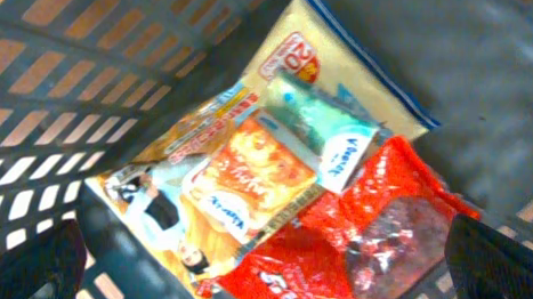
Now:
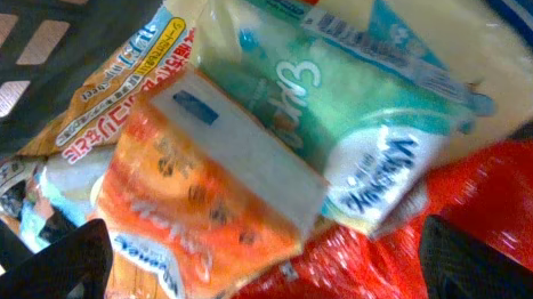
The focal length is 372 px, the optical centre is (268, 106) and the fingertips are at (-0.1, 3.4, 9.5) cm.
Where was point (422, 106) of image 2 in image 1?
[360, 125]
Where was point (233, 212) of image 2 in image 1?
[289, 163]
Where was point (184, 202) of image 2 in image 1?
[266, 161]
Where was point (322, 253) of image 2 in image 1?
[315, 210]
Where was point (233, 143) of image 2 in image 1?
[285, 137]
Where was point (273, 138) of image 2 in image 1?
[298, 139]
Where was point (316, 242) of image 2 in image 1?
[312, 203]
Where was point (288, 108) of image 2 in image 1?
[303, 127]
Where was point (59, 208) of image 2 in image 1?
[163, 191]
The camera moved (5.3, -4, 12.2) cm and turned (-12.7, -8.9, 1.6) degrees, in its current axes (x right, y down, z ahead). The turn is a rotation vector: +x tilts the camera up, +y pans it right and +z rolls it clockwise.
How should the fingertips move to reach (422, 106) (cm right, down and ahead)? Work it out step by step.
In image 1: (360, 125)
Lens distortion: small
Corrected for the turn = (360, 125) rotated by (12.7, 8.9, -1.6) degrees = (426, 37)
Shift in y = 37 - 106 = -69 px
Pixels from centre = 37 - 106 = -69 px
Depth = (focal length · move down - pixels from centre · move ahead) / shift = (372 · (-4) - (-69) · 12.2) / (-69) = (-1488 - (-841.8)) / (-69) = -646.2 / (-69) = 9.4 cm
Right of the camera = (x - centre x) · depth / focal length = (422 - 268) · 9.4 / 372 = 3.9 cm
Down from the camera = (y - centre y) · depth / focal length = (106 - 106) · 9.4 / 372 = 0.0 cm
From the fingertips = (right, down, depth) - fingertips = (3.9, 0.0, 9.4) - (-0.1, 3.4, 9.5) = (4.0, -3.4, -0.1) cm
Is that point where the fingertips would close? no
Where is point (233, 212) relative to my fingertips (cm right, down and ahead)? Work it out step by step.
In image 1: (289, 163)
Lens distortion: small
Corrected for the turn = (289, 163) rotated by (12.7, 8.9, -1.6) degrees = (348, 79)
Shift in y = 79 - 212 = -133 px
Pixels from centre = 79 - 106 = -27 px
Depth = (focal length · move down - pixels from centre · move ahead) / shift = (372 · (-4) - (-27) · 12.2) / (-133) = (-1488 - (-329.4)) / (-133) = -1158.6 / (-133) = 8.7 cm
Right of the camera = (x - centre x) · depth / focal length = (233 - 268) · 8.7 / 372 = -0.8 cm
Down from the camera = (y - centre y) · depth / focal length = (212 - 106) · 8.7 / 372 = 2.5 cm
From the fingertips = (right, down, depth) - fingertips = (-0.8, 2.5, 8.7) - (-0.1, 3.4, 9.5) = (-0.7, -0.9, -0.8) cm
Is that point where the fingertips would close? maybe
